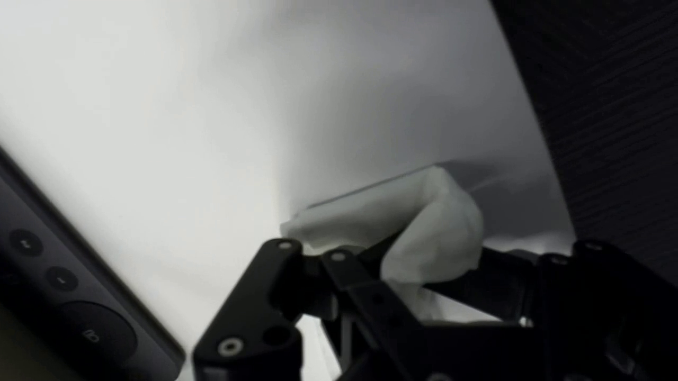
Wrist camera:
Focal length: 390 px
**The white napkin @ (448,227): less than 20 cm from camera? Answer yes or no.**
yes

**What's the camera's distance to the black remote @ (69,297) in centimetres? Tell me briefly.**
Roughly 17.0 cm from the viewpoint.

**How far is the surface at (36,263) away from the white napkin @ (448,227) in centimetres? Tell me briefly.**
About 16.6 cm.

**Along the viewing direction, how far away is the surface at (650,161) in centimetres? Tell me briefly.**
Somewhere near 91.5 cm.

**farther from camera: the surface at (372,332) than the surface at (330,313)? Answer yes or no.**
no

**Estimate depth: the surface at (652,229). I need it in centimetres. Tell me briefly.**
About 99.9 cm from the camera.

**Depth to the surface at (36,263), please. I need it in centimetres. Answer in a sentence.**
It's 16.1 cm away.

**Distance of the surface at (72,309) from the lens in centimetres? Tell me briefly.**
Somewhere near 17.3 cm.

